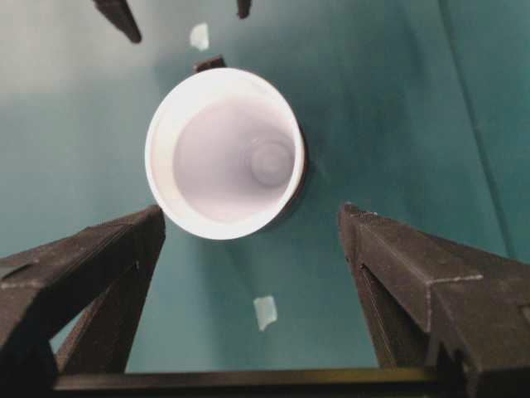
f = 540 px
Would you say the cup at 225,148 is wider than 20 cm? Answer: Nope
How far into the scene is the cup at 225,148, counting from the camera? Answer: The cup at 225,148 sits about 0.311 m away.
